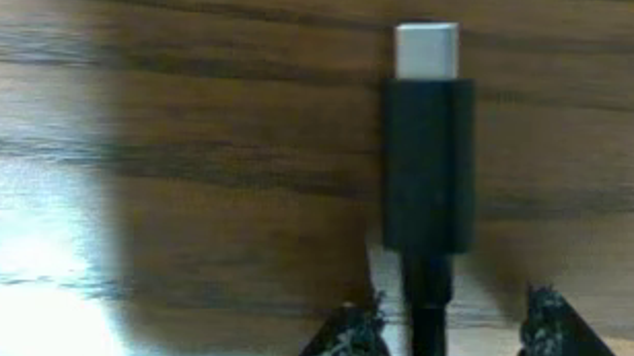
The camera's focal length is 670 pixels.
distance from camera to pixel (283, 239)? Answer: Looks like 9.3cm.
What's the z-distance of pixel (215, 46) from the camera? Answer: Roughly 8.4cm from the viewpoint.
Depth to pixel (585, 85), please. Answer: 8.8cm, roughly.
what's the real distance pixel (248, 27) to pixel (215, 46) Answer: roughly 0.5cm
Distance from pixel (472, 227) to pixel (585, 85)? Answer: Approximately 2.6cm.
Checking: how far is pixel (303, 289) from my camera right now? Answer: It's about 9.6cm away.
